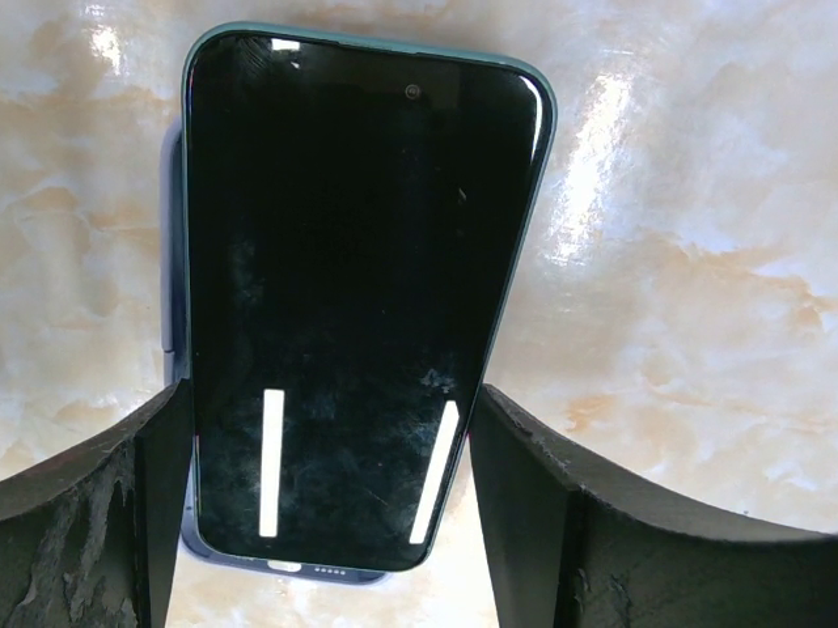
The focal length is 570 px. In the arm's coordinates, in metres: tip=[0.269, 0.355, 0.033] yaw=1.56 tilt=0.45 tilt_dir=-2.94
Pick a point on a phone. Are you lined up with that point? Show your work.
Phone: at (368, 143)
Where the gripper would land: (336, 395)
Offset right in the image ≈ 0.007 m
Offset up in the image ≈ 0.066 m
Image right, in the arm's axes = (cos(yaw), sin(yaw)) = (cos(1.56), sin(1.56)) = (0.011, 1.000)
Image up, in the arm's axes = (-sin(yaw), cos(yaw)) = (-1.000, 0.011)
Move = offset right × image right + offset up × image up = 0.007 × (0.011, 1.000) + 0.066 × (-1.000, 0.011) = (-0.066, 0.008) m
New position = tip + move = (0.269, 0.355) + (-0.066, 0.008) = (0.203, 0.363) m
Distance to move = √((-0.066)² + 0.008²) = 0.066 m
Lined up (within 0.02 m)? 0.066 ≥ 0.02, so no
